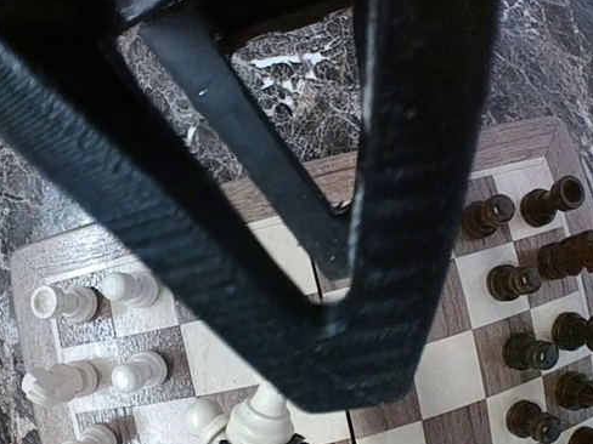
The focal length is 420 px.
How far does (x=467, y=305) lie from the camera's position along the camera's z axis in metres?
0.162

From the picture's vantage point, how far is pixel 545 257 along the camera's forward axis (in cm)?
16.0

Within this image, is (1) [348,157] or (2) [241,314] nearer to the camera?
(2) [241,314]

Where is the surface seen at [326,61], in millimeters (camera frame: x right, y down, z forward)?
(17, -87, 215)

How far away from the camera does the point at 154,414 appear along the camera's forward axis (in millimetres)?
154

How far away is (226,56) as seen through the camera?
8.9cm

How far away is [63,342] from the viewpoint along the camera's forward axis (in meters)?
0.161

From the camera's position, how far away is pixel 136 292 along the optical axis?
14.9 centimetres

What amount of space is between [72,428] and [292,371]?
6.46 inches

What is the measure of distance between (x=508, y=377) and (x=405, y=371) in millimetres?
143

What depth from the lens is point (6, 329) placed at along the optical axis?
186 mm

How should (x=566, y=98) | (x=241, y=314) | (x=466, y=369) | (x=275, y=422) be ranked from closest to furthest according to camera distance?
(x=241, y=314)
(x=275, y=422)
(x=466, y=369)
(x=566, y=98)

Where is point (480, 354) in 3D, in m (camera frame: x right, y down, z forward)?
(0.078, 0.054, 0.157)

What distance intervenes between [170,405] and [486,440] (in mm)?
136

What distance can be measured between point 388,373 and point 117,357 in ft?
0.489

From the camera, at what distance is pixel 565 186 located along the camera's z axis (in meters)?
0.142

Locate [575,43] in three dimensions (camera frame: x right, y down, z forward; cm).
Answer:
(18.6, -12.0, 21.9)

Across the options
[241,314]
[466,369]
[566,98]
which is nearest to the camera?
[241,314]

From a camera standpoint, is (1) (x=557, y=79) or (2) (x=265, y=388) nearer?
(2) (x=265, y=388)

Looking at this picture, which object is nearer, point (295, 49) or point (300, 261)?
point (300, 261)

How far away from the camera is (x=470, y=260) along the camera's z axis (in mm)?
166

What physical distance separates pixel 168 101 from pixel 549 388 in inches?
9.33

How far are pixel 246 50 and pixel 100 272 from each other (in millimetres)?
141
